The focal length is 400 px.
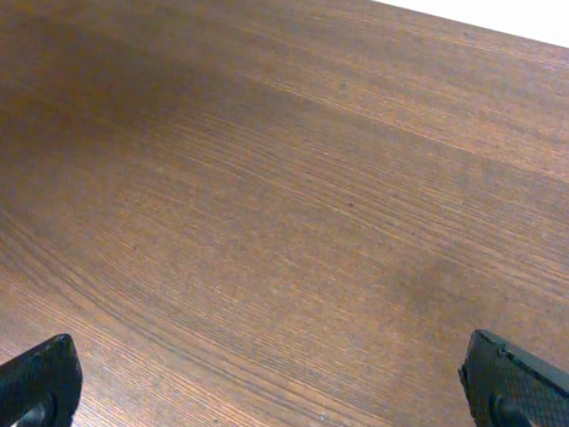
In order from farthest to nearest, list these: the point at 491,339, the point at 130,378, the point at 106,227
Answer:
the point at 106,227 > the point at 130,378 > the point at 491,339

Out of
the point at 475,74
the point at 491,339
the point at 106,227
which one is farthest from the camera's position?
the point at 475,74

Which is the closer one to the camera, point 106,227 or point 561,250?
point 561,250

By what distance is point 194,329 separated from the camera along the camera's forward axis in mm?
332

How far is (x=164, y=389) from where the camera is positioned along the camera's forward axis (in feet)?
1.04

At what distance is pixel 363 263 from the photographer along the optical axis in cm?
33.9

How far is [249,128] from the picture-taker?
1.315ft

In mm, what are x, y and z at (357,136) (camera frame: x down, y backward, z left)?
(-74, -385, -70)

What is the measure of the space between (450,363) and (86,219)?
0.34 metres

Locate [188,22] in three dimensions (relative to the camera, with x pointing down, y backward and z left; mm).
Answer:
(-225, -465, 114)

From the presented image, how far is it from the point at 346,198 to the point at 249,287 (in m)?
0.12

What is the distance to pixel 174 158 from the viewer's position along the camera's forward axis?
15.60 inches

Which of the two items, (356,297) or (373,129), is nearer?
(356,297)

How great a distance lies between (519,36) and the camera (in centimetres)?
40.9

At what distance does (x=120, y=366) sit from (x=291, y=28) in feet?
1.25

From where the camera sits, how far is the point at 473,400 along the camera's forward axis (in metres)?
0.09

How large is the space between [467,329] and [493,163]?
0.496 ft

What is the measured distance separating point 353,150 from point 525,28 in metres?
0.21

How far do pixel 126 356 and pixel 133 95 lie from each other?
0.893 ft

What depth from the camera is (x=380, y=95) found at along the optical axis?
0.40 meters

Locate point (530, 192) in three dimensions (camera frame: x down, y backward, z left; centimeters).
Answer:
(-1.9, -34.9, -21.4)

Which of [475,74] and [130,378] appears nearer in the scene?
[130,378]

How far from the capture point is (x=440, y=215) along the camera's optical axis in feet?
1.14
